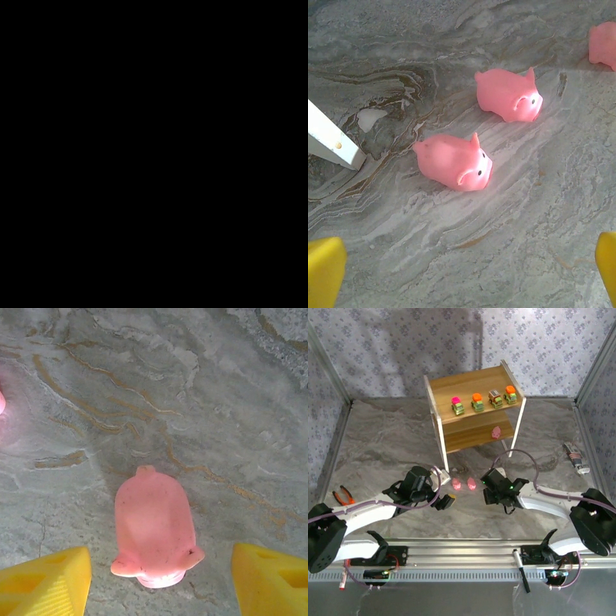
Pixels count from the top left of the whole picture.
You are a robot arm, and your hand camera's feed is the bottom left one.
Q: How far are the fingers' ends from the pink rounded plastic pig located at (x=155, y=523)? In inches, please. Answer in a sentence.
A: The straight-line distance between the gripper tips and the pink rounded plastic pig located at (x=155, y=523) is 0.6 inches.
